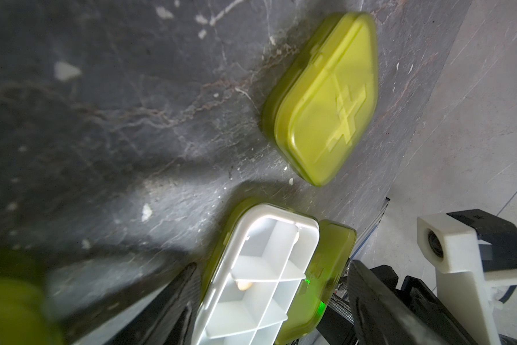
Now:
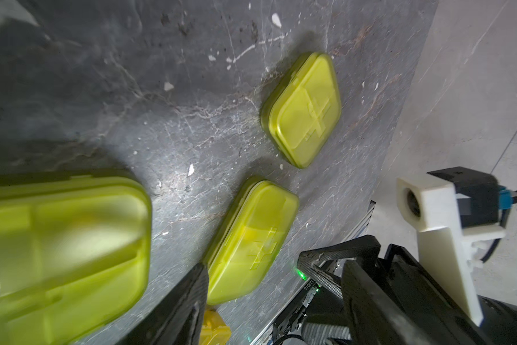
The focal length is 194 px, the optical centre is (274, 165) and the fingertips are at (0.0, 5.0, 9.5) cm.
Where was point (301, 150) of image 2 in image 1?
[321, 164]
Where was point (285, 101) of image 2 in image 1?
[302, 94]
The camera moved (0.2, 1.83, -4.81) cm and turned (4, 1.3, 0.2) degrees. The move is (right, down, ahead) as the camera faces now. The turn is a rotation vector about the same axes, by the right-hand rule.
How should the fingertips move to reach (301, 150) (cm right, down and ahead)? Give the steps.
In image 1: (321, 164)
Lens distortion: small
Without the rotation = (321, 164) rotated by (-4, -1.3, -0.2) degrees = (316, 177)
Shift in y = 177 − 150 = 27 px
Pixels from centre = 177 − 165 = 12 px
Depth = (focal length × move down − pixels from centre × move ahead) / shift = (194 × 1.83 − 12 × (-4.81)) / 27 = (355.02 − (-57.72)) / 27 = 412.74 / 27 = 15.3 cm
Right of the camera = (x − centre x) × depth / focal length = (301 − 274) × 15.3 / 194 = 2.1 cm
Down from the camera = (y − centre y) × depth / focal length = (150 − 165) × 15.3 / 194 = -1.2 cm
Offset = (right, down, depth) − fingertips = (2.1, -1.2, 15.3) − (0.0, 5.0, 9.5) = (2.1, -6.2, 5.8) cm
Would closing now pinch that exact spot? no
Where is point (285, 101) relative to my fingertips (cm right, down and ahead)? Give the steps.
In image 1: (302, 94)
Lens distortion: small
Without the rotation = (302, 94) rotated by (-4, -1.3, -0.2) degrees = (297, 109)
Shift in x = 297 − 285 = 12 px
Pixels from centre = 297 − 274 = 23 px
Depth = (focal length × move right − pixels from centre × move ahead) / shift = (194 × 0.2 − 23 × (-4.81)) / 12 = (38.8 − (-110.63)) / 12 = 149.43 / 12 = 12.5 cm
Right of the camera ≈ 0.7 cm
Down from the camera ≈ -3.8 cm
Offset = (right, down, depth) − fingertips = (0.7, -3.8, 12.5) − (0.0, 5.0, 9.5) = (0.7, -8.8, 3.0) cm
Would closing now pinch that exact spot? no
